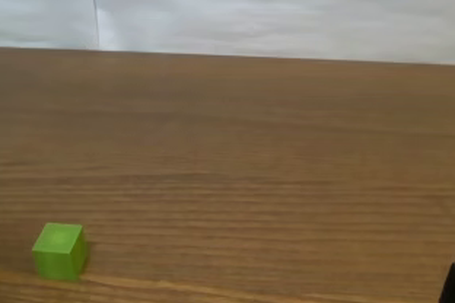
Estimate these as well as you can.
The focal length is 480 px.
[request] Would you mind estimating how wide the green cube is?
[reply] 33 millimetres
